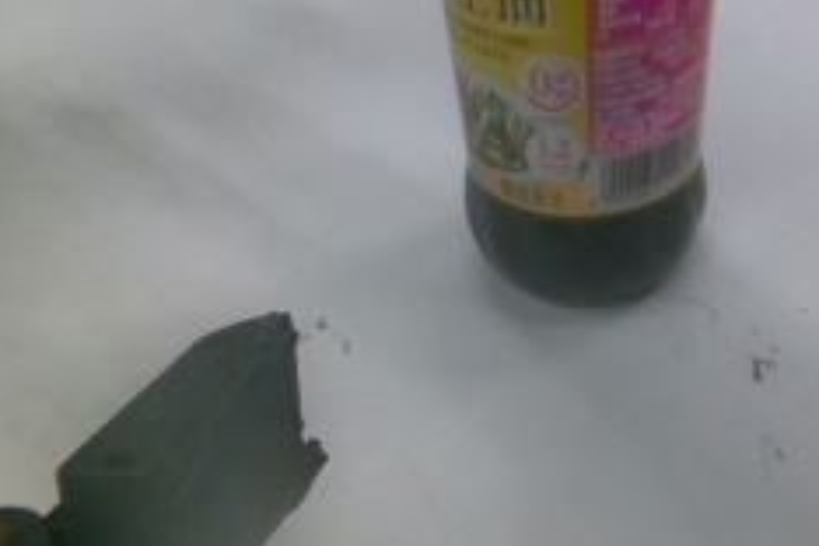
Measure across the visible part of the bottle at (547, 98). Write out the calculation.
Real size ~ 5.5 cm
Edge pixels: (460, 98), (705, 98)
Apparent size = 705 - 460 = 245 px
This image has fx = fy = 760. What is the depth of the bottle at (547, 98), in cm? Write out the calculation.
Depth = focal length * real size / apparent size = 760 * 5.5 / 245 = 17.1 cm
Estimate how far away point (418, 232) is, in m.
0.240
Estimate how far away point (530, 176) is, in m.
0.176
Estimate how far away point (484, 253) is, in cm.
21.0
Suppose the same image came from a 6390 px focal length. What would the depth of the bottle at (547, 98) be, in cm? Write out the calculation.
Depth = focal length * real size / apparent size = 6390 * 5.5 / 245 = 143.4 cm
